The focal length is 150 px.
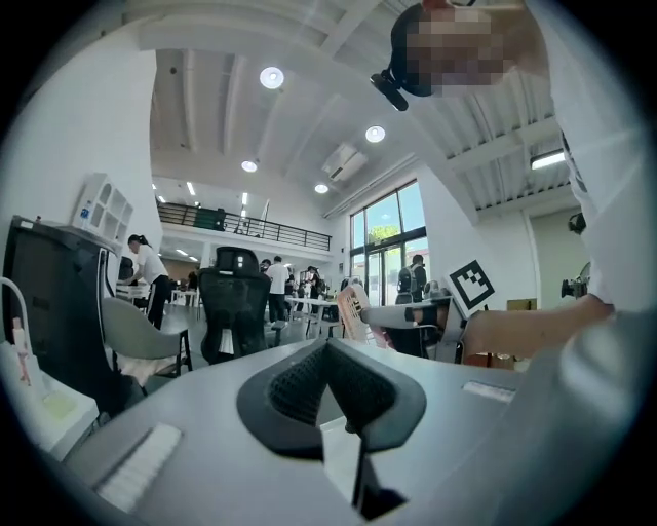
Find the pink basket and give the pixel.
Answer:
(353, 309)

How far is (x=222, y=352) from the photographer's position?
0.76 metres

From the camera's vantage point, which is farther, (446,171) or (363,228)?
(363,228)

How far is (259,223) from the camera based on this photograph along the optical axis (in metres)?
6.25

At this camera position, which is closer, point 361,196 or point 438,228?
point 438,228

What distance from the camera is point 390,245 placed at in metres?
4.92

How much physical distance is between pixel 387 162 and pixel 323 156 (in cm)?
230.3

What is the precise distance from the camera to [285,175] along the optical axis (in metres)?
6.06

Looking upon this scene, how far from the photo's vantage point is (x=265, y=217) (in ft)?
20.40

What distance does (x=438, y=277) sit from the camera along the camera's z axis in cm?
325.1

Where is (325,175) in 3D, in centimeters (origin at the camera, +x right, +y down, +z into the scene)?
(-13.5, -367.0, 600.1)

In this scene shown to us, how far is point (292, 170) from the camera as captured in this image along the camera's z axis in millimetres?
5809

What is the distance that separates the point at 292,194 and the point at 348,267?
13.769ft

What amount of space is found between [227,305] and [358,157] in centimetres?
556.1

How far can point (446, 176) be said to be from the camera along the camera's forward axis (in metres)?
1.57

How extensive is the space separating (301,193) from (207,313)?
7084 millimetres

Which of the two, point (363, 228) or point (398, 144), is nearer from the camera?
point (398, 144)

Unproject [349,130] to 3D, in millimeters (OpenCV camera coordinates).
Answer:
(634, -4083, 3932)
